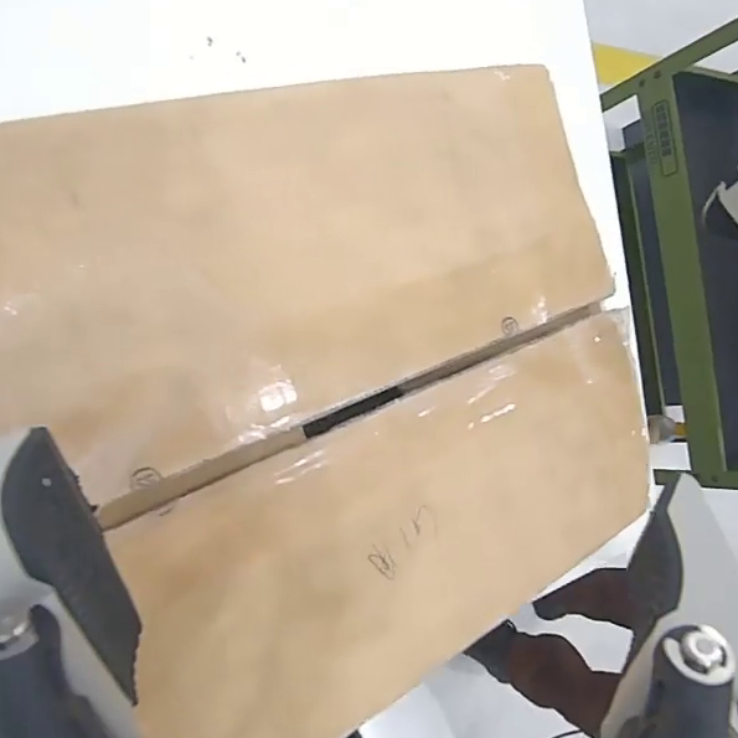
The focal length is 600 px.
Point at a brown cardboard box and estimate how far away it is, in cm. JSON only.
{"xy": [175, 287], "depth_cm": 19.6}
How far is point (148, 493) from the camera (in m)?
0.193
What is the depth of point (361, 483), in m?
0.235
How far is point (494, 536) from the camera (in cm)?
27.3
